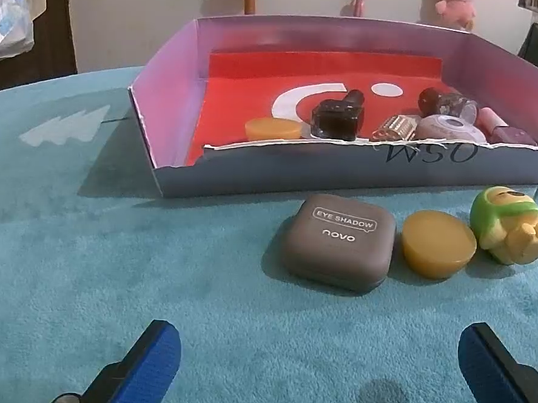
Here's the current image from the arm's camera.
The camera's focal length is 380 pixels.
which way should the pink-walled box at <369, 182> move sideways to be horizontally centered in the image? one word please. left
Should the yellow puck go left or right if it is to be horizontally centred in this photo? left
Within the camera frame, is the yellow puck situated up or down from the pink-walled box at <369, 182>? down
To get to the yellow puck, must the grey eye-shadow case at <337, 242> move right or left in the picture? right
